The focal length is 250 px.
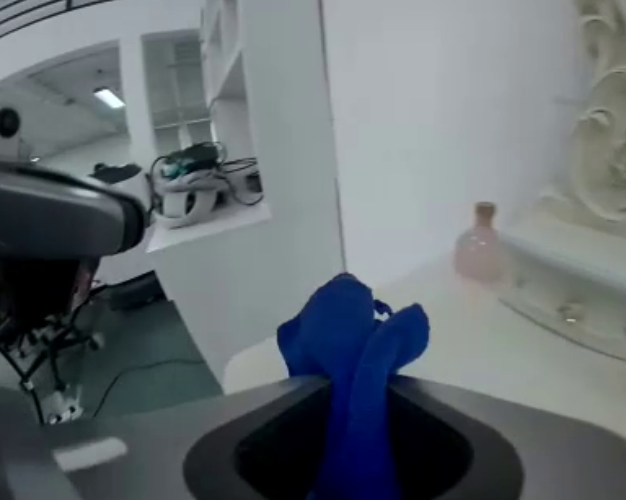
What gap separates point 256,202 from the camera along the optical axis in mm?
947

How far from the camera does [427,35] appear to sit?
355 millimetres

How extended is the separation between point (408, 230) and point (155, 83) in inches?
162.29

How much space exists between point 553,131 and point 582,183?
0.104 meters

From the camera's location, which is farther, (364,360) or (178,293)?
(178,293)

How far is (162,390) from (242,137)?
1.339 metres

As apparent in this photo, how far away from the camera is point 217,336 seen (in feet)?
2.600

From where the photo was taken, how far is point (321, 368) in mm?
102

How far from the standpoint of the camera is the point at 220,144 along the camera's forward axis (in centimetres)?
118.3

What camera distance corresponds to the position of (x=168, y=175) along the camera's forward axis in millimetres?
877

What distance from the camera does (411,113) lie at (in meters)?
0.462

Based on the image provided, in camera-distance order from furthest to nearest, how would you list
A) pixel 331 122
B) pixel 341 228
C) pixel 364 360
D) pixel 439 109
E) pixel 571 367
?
pixel 341 228 → pixel 331 122 → pixel 439 109 → pixel 571 367 → pixel 364 360

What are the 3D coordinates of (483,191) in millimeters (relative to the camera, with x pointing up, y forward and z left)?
(108, 368, -299)

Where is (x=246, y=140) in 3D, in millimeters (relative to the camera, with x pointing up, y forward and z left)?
(571, 1251, 359)

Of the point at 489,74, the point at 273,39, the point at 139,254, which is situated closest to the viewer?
the point at 489,74

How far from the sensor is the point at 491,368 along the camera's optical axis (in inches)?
6.89

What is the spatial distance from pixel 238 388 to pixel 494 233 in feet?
1.161

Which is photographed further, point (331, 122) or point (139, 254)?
point (139, 254)

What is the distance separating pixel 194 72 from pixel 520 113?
4237 millimetres

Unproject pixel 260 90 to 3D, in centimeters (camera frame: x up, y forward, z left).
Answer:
(43.8, 62.1, 15.8)

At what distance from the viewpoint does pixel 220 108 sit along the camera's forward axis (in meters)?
1.141

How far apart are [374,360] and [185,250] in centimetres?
69.8

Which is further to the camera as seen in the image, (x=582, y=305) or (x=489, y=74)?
(x=489, y=74)
